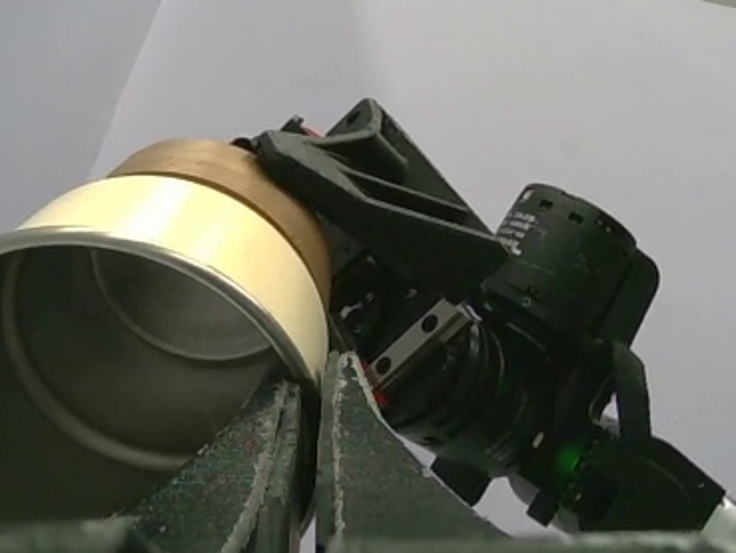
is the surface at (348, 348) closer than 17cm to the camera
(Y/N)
N
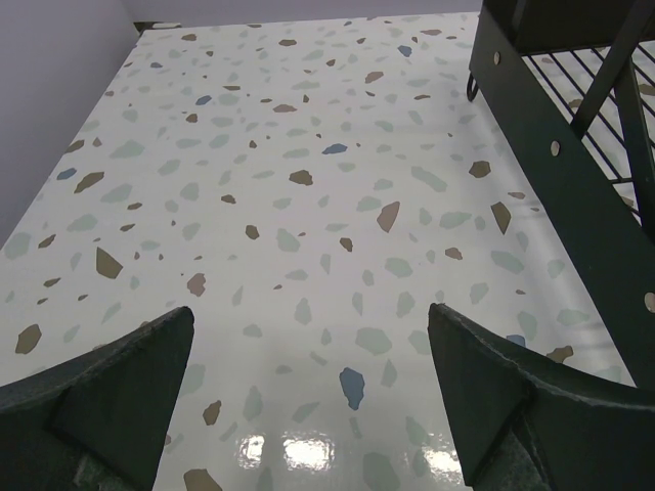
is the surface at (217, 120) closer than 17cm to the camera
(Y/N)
N
